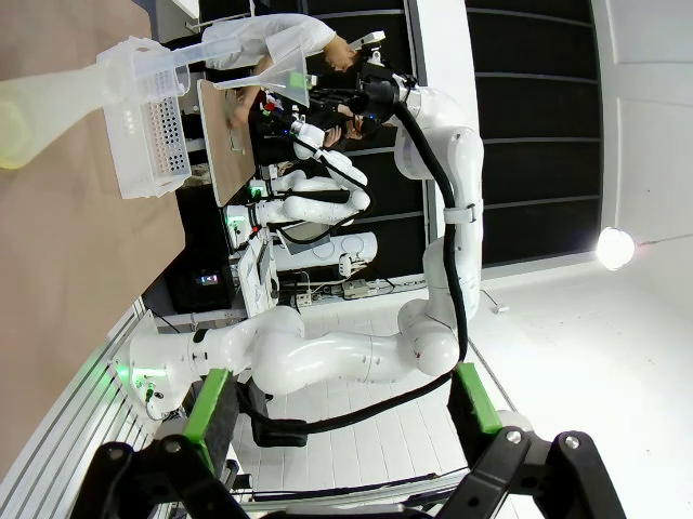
far object the spot at (69, 233) vs the spot at (332, 457):
spot at (332, 457)
the spot at (680, 288) distance from viewpoint (m):
3.7
camera depth of the spot at (352, 309) (m):
4.9
depth to the spot at (186, 338) (m):
0.8
